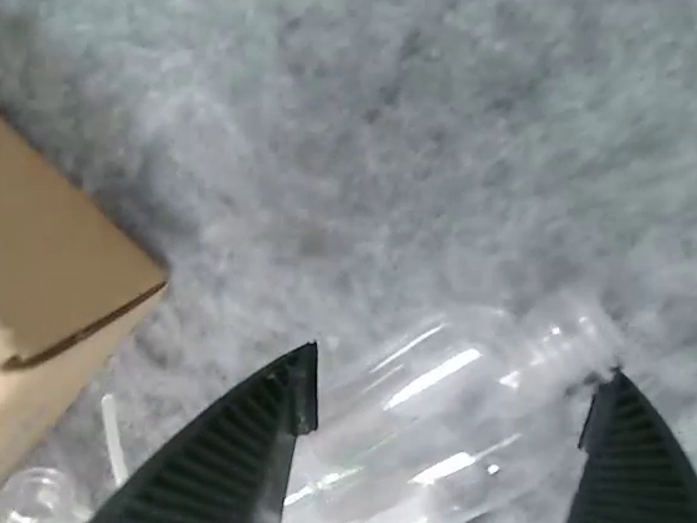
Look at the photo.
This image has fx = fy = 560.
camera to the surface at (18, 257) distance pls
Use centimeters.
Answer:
Depth: 12.4 cm.
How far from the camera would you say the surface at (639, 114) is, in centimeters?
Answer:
11.9 cm from the camera.
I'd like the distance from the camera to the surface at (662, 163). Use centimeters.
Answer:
The camera is 12.1 cm from the surface at (662, 163).
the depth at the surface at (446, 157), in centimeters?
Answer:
13.0 cm.
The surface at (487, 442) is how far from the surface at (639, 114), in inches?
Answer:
approx 3.5 in
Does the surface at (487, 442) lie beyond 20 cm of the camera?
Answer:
no
